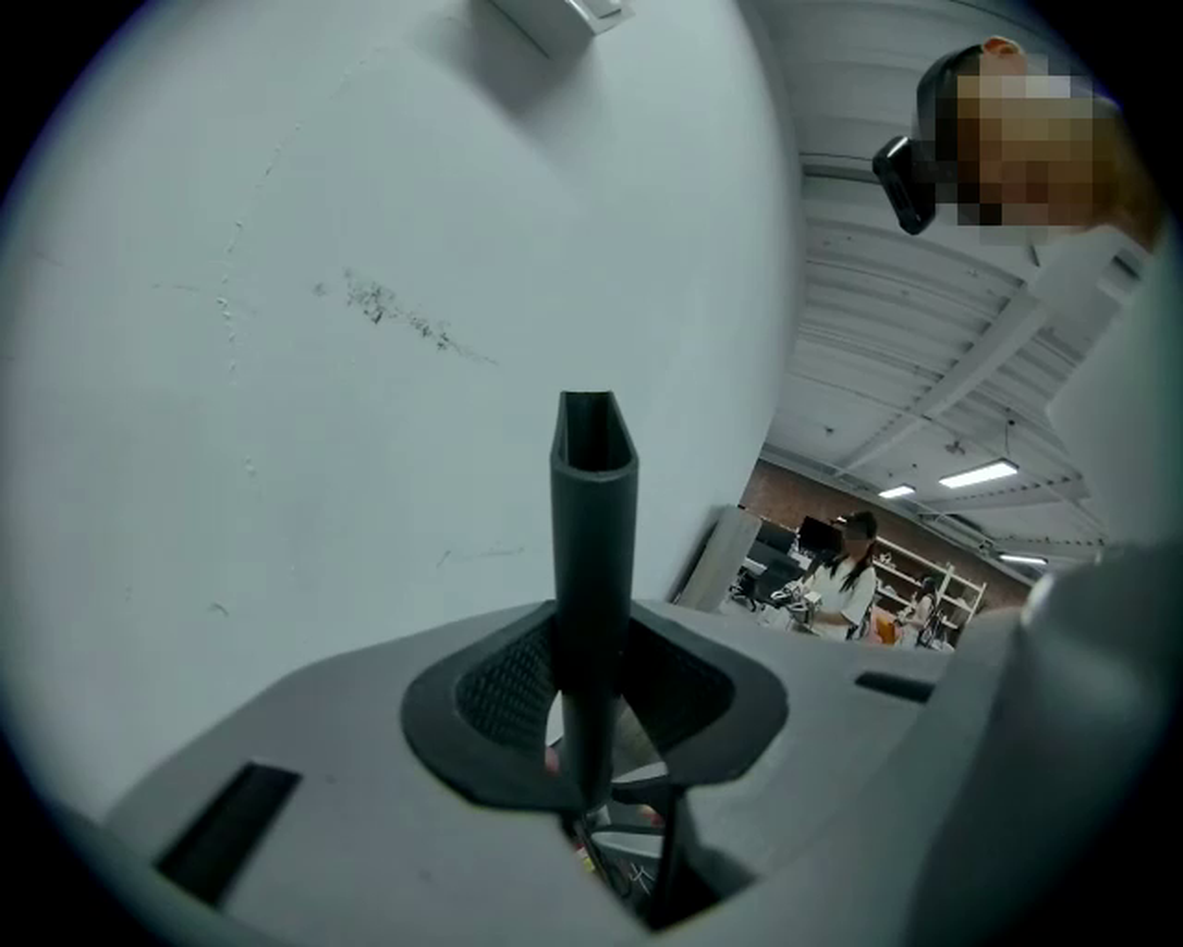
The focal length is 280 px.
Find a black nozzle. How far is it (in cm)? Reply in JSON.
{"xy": [594, 459], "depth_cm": 10.3}
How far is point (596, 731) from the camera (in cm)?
9.7
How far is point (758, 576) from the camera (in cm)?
280.8
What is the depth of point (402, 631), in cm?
18.6
